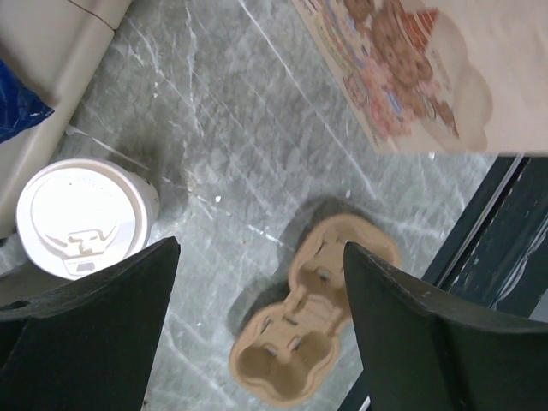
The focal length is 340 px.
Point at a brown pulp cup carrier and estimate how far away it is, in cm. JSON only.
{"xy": [284, 354], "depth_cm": 38.9}
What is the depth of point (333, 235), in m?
0.38
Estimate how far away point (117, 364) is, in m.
0.09
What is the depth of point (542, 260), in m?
0.41
